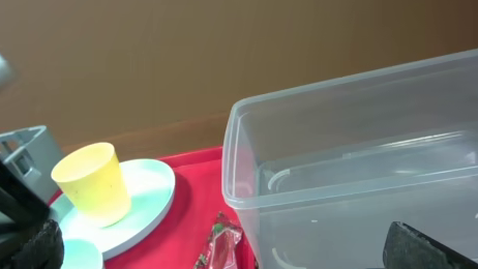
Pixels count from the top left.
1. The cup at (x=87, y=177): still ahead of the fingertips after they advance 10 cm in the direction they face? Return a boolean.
true
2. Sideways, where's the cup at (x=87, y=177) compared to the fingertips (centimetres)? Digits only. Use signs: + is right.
-15.1
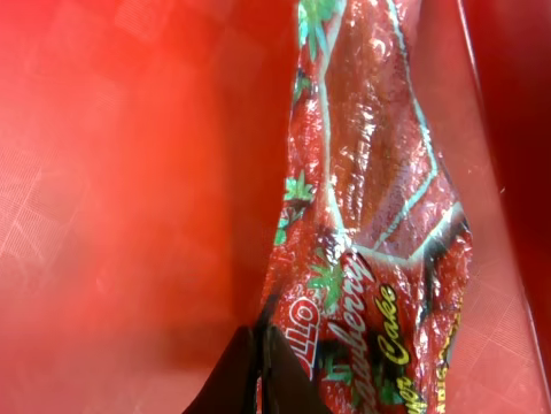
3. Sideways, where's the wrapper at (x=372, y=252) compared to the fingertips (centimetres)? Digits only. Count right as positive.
+2.9
